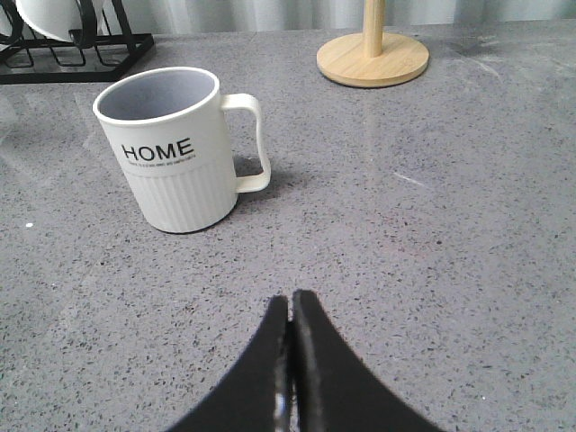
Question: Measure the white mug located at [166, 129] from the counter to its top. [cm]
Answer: 9.6 centimetres

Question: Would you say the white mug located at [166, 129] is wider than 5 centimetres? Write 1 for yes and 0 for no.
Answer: 1

